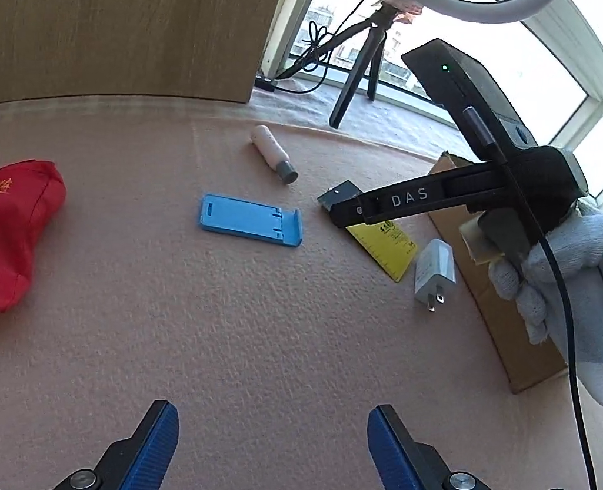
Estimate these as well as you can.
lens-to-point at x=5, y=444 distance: 0.11 meters
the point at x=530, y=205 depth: 0.17 meters
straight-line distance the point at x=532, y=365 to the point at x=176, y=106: 0.44 meters
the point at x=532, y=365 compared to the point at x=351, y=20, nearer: the point at x=532, y=365
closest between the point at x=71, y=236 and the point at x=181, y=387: the point at x=181, y=387
